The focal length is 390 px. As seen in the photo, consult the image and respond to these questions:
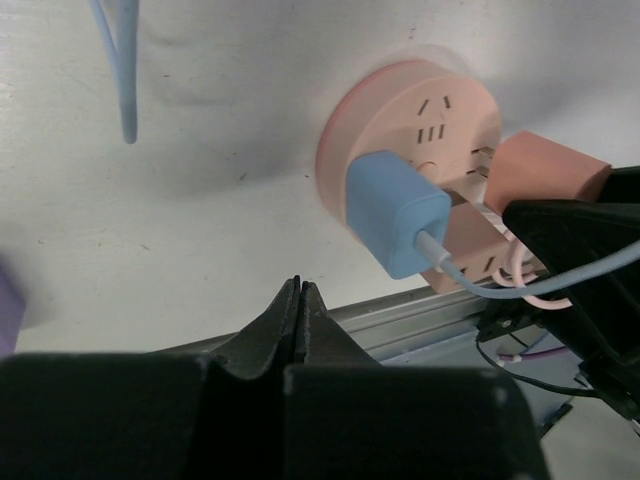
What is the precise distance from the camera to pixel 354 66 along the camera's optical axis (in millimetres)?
185

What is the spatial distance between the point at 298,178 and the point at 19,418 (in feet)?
0.601

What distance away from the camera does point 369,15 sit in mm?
174

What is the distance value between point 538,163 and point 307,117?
108 mm

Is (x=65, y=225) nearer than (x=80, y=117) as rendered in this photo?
No

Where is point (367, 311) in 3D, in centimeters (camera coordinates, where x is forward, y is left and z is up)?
(30.3, -3.8, -5.3)

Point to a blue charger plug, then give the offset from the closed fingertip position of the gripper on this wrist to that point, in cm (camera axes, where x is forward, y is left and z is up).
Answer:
(396, 212), offset (0.6, -3.7, 3.0)

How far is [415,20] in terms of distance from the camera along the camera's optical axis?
0.606 feet

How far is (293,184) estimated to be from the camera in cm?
20.8

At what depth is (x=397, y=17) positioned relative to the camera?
0.591ft

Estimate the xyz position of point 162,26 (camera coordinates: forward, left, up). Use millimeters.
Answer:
(144, 58, 80)

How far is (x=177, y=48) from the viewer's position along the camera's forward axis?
150 millimetres

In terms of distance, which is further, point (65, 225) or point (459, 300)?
point (459, 300)

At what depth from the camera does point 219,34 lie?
154mm

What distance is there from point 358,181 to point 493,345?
34.2cm

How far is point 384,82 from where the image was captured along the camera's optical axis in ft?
0.595

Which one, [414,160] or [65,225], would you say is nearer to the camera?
[65,225]

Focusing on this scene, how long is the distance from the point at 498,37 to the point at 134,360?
9.54 inches
